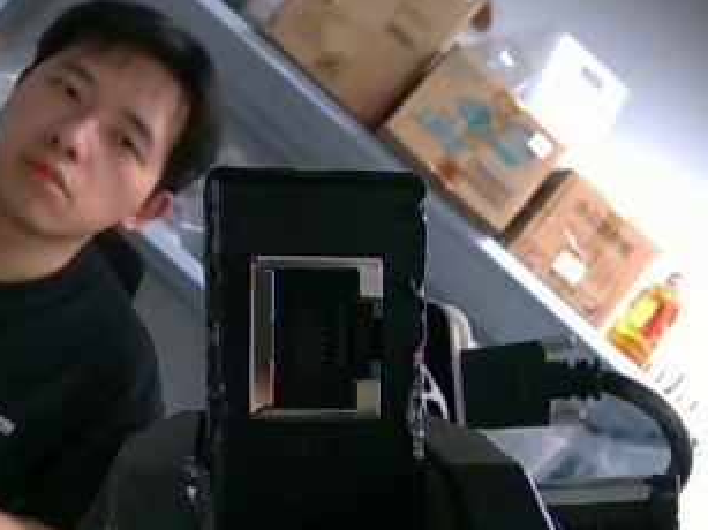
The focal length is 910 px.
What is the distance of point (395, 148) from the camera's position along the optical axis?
54.85 inches

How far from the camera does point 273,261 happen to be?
0.292 ft

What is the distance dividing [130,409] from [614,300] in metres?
0.831

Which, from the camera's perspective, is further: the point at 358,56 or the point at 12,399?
the point at 358,56

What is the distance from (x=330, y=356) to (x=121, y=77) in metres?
0.760

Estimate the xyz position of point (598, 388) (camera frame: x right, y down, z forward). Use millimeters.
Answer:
(51, 27, 202)

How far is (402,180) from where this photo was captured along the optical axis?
0.096 metres

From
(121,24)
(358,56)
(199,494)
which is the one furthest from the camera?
(358,56)

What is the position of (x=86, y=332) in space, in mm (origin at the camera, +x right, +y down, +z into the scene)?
(-271, 68, 896)

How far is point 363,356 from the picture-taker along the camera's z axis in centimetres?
8.9

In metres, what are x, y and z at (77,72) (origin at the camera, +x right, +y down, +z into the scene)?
(-0.244, -0.170, 0.796)

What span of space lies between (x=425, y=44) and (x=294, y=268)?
137.2 cm

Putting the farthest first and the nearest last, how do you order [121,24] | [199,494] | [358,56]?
1. [358,56]
2. [121,24]
3. [199,494]

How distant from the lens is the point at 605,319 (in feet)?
4.792

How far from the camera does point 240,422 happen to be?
8.5 cm

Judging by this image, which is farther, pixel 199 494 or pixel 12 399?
pixel 12 399

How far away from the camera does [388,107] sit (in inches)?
55.27

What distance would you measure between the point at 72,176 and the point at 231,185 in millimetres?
737

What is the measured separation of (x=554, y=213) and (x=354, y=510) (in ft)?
4.586

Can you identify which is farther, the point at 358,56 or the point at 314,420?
the point at 358,56

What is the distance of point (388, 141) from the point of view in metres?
1.390

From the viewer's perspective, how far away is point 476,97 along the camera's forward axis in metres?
1.406
